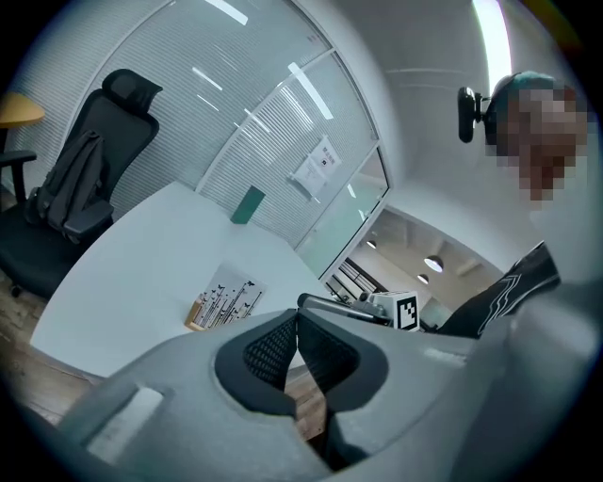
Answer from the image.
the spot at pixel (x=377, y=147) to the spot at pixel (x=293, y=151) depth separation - 44 centimetres
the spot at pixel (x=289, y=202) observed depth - 124 centimetres
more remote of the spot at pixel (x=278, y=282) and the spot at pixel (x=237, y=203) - The spot at pixel (x=237, y=203)
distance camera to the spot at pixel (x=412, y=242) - 432 centimetres
